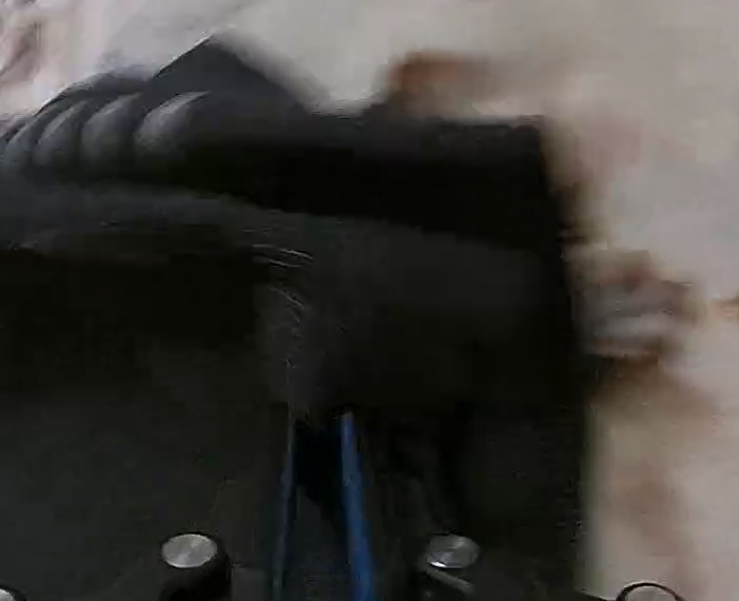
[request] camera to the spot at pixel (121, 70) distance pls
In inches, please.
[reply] 8.8 inches
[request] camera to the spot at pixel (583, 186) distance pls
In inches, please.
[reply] 6.3 inches
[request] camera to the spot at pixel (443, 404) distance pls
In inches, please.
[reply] 5.3 inches
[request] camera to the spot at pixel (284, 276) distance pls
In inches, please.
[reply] 5.0 inches
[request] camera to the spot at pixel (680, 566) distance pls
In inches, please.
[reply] 5.6 inches
